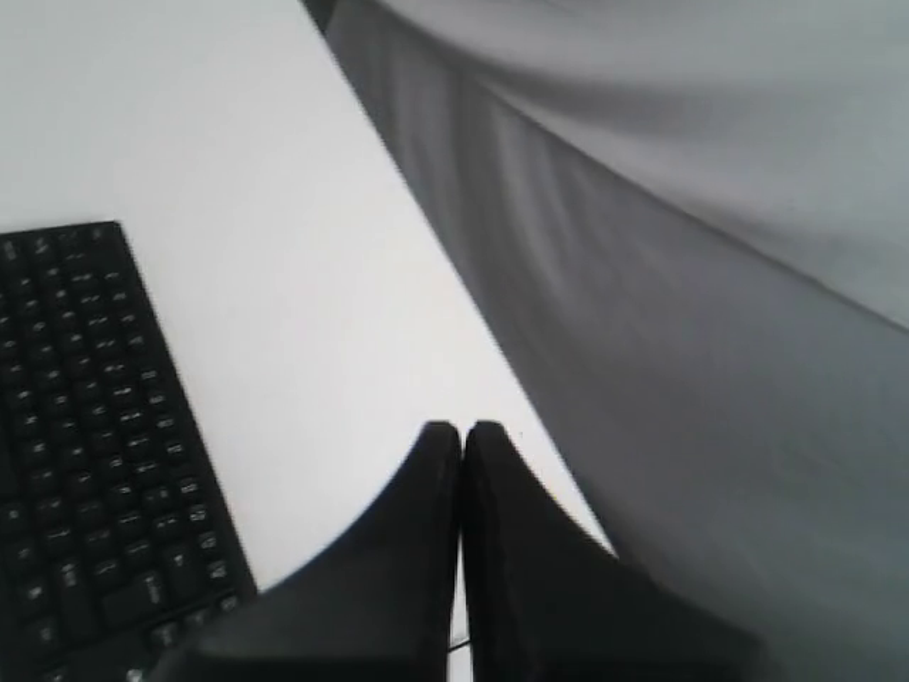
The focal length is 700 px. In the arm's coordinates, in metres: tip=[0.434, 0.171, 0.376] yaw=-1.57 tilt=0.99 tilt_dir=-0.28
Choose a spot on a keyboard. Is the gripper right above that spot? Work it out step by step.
Keyboard: pixel (93, 455)
Spot straight below the gripper: below the picture
Offset right in the picture ≈ -0.086 m
Offset up in the picture ≈ 0.130 m
Picture right, in the arm's axes = (cos(yaw), sin(yaw)) = (cos(-1.57), sin(-1.57)) = (0.001, -1.000)
Picture up, in the arm's axes = (-sin(yaw), cos(yaw)) = (1.000, 0.001)
Move = offset right × picture right + offset up × picture up = -0.086 × (0.001, -1.000) + 0.130 × (1.000, 0.001) = (0.130, 0.086) m
Goal = tip + move = (0.434, 0.171) + (0.130, 0.086) = (0.564, 0.257) m
Length of the move = √(0.130² + 0.086²) = 0.156 m
Lined up (within 0.02 m)? 0.156 ≥ 0.02, so no
